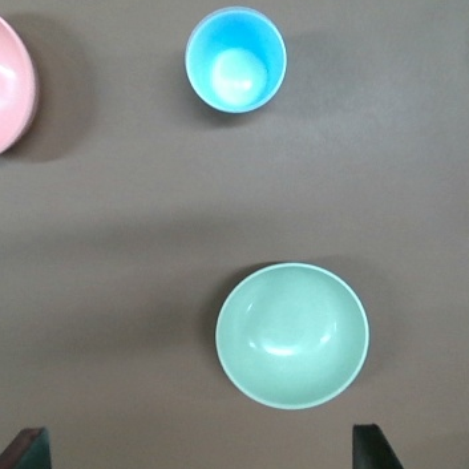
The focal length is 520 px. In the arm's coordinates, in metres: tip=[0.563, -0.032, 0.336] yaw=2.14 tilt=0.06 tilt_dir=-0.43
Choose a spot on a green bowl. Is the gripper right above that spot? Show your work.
Green bowl: pixel (291, 326)
Spot straight below the gripper: (241, 254)
Offset right in the image ~ 0.049 m
Offset up in the image ~ -0.070 m
Image right, in the arm's axes = (cos(yaw), sin(yaw)) = (cos(2.14), sin(2.14)) = (-0.539, 0.842)
Image up, in the arm's axes = (-sin(yaw), cos(yaw)) = (-0.842, -0.539)
Move = offset right * image right + offset up * image up = 0.049 * (-0.539, 0.842) + (-0.070) * (-0.842, -0.539) = (0.033, 0.079) m
New position = tip + move = (0.563, -0.032) + (0.033, 0.079) = (0.596, 0.047) m
Length of the move = sqrt(0.033**2 + 0.079**2) = 0.086 m
Lined up (within 0.02 m)? 0.086 >= 0.02, so no
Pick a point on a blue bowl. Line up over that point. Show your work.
Blue bowl: pixel (235, 47)
Spot straight below the gripper: (241, 254)
Offset right in the image ~ -0.002 m
Offset up in the image ~ 0.189 m
Image right, in the arm's axes = (cos(yaw), sin(yaw)) = (cos(2.14), sin(2.14)) = (-0.539, 0.842)
Image up, in the arm's axes = (-sin(yaw), cos(yaw)) = (-0.842, -0.539)
Move = offset right * image right + offset up * image up = -0.002 * (-0.539, 0.842) + 0.189 * (-0.842, -0.539) = (-0.158, -0.104) m
New position = tip + move = (0.563, -0.032) + (-0.158, -0.104) = (0.405, -0.136) m
Length of the move = sqrt((-0.158)**2 + (-0.104)**2) = 0.189 m
Lined up before moving (within 0.02 m)? 0.189 >= 0.02, so no
